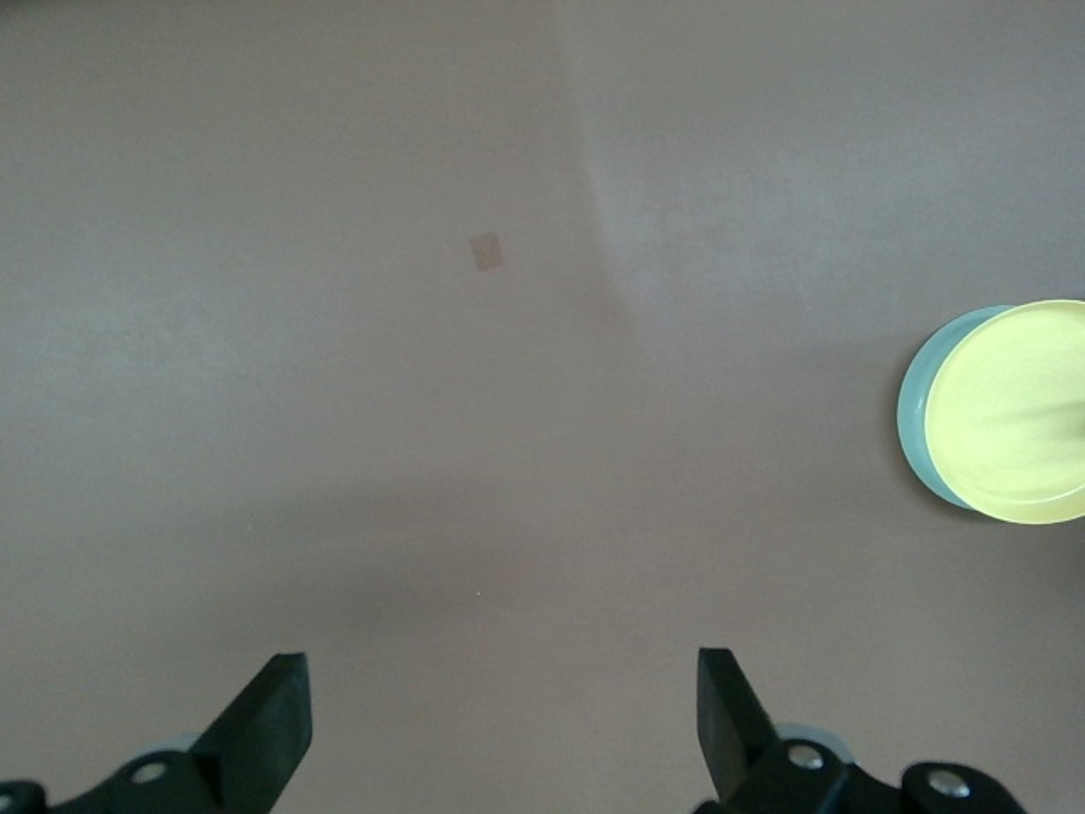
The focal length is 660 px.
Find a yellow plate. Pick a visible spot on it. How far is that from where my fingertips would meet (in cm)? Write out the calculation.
Where the fingertips would meet: pixel (506, 662), depth: about 16.4 cm
Yellow plate: pixel (1004, 423), depth: about 55.3 cm
Forward = object depth - fingertip depth = 55.3 - 16.4 = 38.9 cm
Right of the fingertips: about 39.8 cm
Down from the fingertips: about -5.5 cm
Total distance = sqrt(forward^2 + right^2 + down^2) = sqrt(38.9^2 + 39.8^2 + (-5.5)^2) = 55.9 cm
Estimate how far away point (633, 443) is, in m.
0.579
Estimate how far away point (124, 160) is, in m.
0.565
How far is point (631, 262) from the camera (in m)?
0.563
